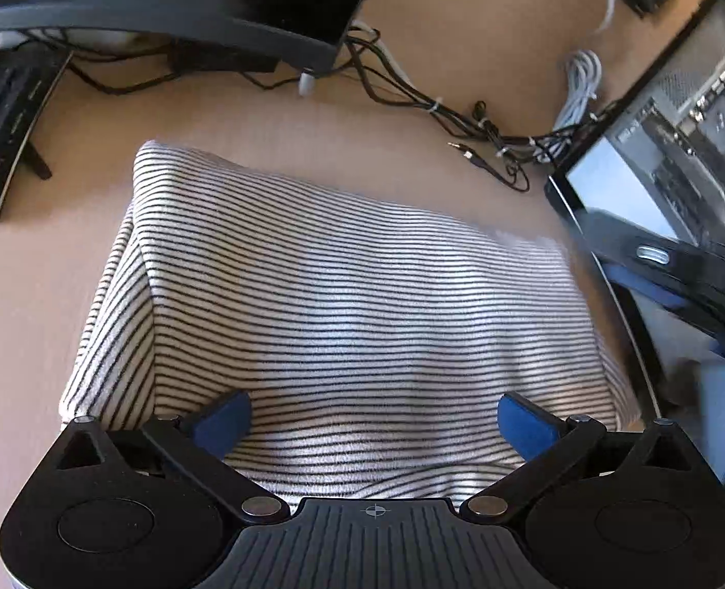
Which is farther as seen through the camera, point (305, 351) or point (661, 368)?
point (661, 368)

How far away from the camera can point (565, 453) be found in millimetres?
72

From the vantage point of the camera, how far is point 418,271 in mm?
189

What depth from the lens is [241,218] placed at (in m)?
0.160

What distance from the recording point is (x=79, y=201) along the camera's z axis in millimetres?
171

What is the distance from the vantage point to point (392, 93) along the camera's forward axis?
0.381 metres

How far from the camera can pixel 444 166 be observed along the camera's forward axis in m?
0.364

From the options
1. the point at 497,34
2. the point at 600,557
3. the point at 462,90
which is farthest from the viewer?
the point at 462,90

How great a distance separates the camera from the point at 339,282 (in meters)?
0.171

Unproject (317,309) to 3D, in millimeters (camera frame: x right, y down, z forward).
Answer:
(-19, 6, 162)

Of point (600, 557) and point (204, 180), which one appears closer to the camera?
point (600, 557)

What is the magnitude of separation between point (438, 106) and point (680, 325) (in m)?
0.356

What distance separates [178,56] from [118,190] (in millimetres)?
176

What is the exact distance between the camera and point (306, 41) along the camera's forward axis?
0.168 m

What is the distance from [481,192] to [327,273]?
0.853 feet

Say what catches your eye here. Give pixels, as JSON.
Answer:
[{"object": "wooden desk", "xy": [23, 297]}, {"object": "computer case", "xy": [690, 133]}]

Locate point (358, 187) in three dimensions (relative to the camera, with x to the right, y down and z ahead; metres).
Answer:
(-0.003, -0.082, 0.282)

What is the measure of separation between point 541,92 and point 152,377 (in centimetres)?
52.2
